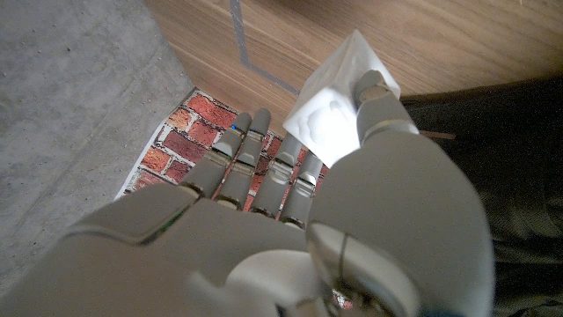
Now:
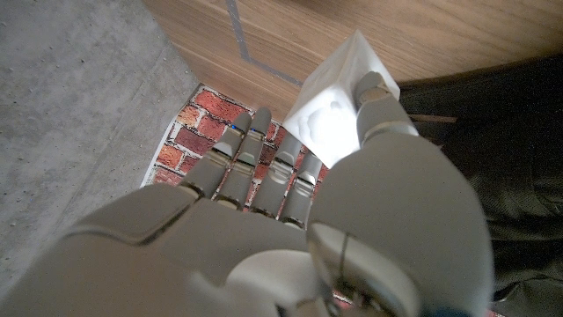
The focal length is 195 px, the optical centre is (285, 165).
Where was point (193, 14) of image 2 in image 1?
[194, 14]
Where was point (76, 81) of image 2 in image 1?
[59, 70]
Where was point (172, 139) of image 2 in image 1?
[160, 142]
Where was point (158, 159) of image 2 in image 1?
[143, 162]
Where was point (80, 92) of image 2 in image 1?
[62, 82]
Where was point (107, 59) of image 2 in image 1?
[97, 51]
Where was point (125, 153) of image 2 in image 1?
[106, 153]
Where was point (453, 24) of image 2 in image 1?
[460, 39]
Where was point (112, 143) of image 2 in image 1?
[93, 141]
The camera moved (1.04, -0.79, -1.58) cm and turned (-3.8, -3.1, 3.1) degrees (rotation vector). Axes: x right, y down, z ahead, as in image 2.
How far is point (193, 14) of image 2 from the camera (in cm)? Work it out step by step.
In image 1: (194, 14)
Lens distortion: small, but non-square pixels can throw off triangulation
Depth by eye ~ 34.5 cm
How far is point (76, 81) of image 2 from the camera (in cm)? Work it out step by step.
In image 1: (59, 70)
Lens distortion: small, but non-square pixels can throw off triangulation
Depth by eye ~ 34.6 cm
